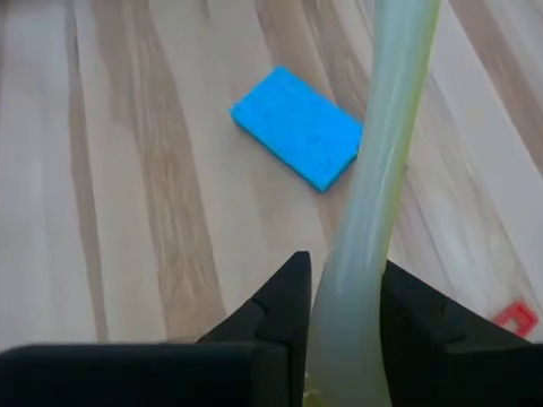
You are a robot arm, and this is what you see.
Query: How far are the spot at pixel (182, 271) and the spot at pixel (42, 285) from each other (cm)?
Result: 12.2 centimeters
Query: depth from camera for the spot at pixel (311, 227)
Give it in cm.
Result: 28.9 centimeters
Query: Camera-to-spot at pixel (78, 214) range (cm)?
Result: 33.3 centimeters
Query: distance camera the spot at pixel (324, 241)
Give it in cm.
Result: 28.3 centimeters
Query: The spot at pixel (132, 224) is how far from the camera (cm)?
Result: 32.0 centimeters
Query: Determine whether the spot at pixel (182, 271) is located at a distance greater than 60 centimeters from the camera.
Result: no
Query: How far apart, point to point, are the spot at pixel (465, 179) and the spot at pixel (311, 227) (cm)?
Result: 12.9 centimeters
